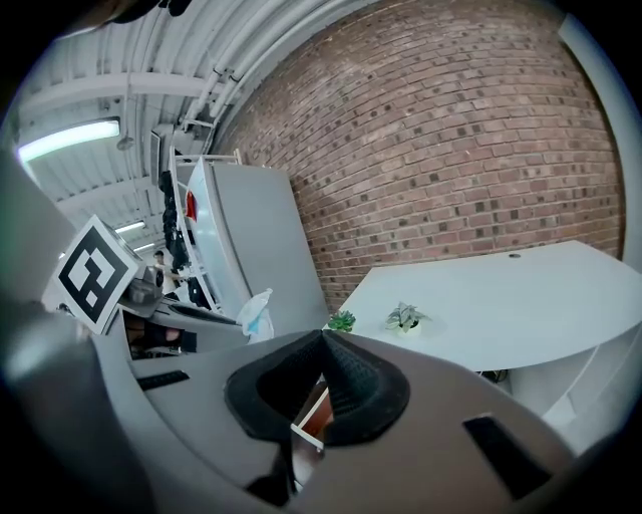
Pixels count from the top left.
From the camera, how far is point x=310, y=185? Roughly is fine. It's roughly 964 millimetres from the lens.
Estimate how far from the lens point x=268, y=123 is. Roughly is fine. 987 millimetres or so.
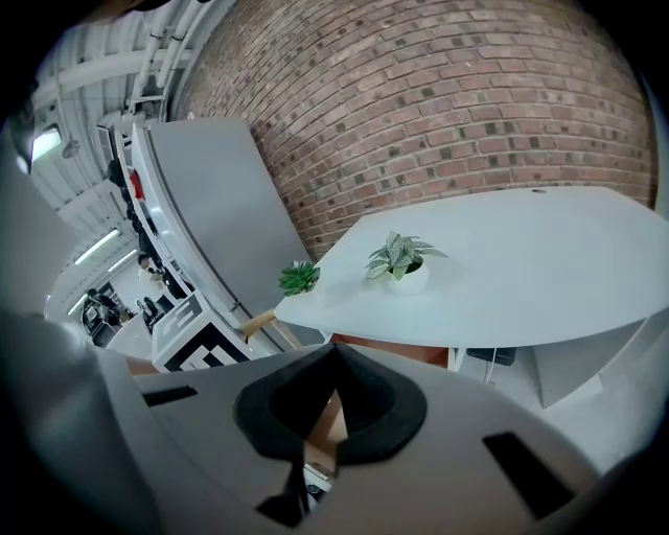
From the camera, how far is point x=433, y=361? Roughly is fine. It's roughly 304 millimetres from the lens.
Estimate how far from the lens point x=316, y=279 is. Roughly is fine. 254 millimetres or so.
